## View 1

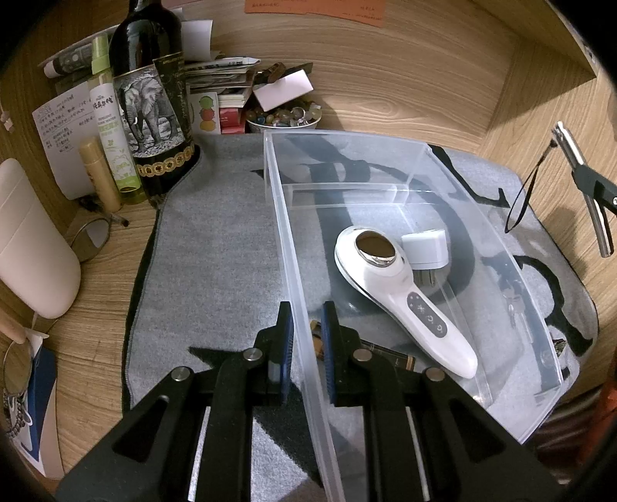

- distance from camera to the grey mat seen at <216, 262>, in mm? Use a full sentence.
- The grey mat seen at <216, 262> appears at a camera distance of 184 millimetres.
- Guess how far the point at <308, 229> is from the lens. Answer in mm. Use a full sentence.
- In this image, the depth of the point at <308, 229> is roughly 213 millimetres.
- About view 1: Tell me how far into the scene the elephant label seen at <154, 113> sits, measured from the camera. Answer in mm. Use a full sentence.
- Seen from the camera, the elephant label seen at <154, 113> lies at a depth of 142 millimetres.
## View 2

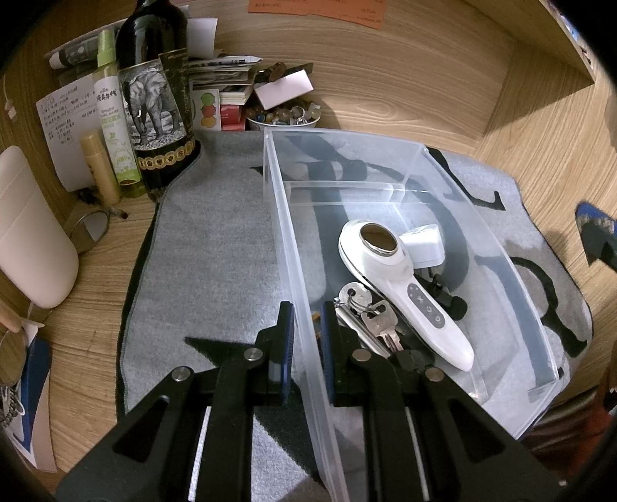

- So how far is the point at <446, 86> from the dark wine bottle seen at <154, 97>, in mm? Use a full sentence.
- The segment joining the point at <446, 86> and the dark wine bottle seen at <154, 97> has a length of 472 millimetres.
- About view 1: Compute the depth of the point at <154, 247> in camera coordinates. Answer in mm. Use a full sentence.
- The point at <154, 247> appears at a camera distance of 186 millimetres.
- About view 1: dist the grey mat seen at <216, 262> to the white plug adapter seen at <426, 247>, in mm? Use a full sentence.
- The segment joining the grey mat seen at <216, 262> and the white plug adapter seen at <426, 247> has a length of 169 millimetres.
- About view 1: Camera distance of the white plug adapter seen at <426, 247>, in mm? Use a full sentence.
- The white plug adapter seen at <426, 247> appears at a camera distance of 171 millimetres.
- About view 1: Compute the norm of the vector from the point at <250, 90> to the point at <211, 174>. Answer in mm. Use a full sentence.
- The direct distance between the point at <250, 90> and the point at <211, 174> works out to 122 millimetres.
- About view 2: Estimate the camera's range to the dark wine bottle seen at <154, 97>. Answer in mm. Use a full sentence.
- The distance from the camera to the dark wine bottle seen at <154, 97> is 136 millimetres.
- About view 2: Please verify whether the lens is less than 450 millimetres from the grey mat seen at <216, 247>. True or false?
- True
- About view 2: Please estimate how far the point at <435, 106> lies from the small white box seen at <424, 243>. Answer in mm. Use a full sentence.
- From the point at <435, 106> to the small white box seen at <424, 243> it is 366 millimetres.
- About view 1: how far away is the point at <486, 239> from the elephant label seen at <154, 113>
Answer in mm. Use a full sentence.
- The actual distance between the elephant label seen at <154, 113> and the point at <486, 239> is close to 287 millimetres.
